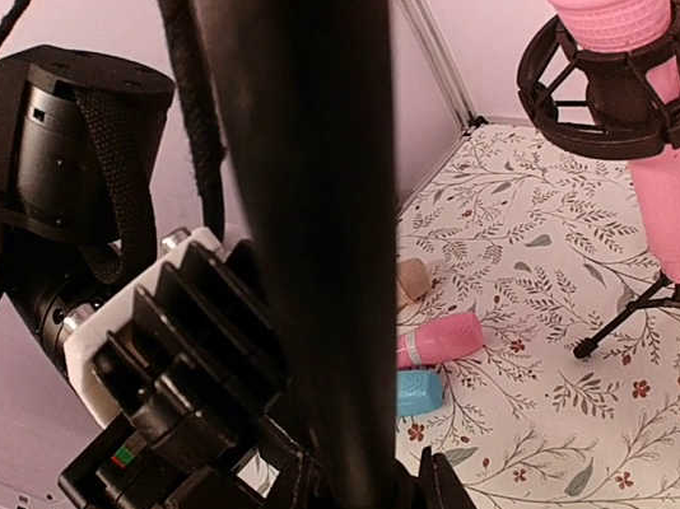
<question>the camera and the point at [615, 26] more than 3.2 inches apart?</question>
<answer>Yes</answer>
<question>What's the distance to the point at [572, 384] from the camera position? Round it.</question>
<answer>33 centimetres</answer>
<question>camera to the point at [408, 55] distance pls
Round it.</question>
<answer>64 centimetres</answer>
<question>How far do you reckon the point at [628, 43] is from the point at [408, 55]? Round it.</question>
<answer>59 centimetres</answer>
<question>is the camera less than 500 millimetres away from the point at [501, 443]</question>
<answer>Yes</answer>
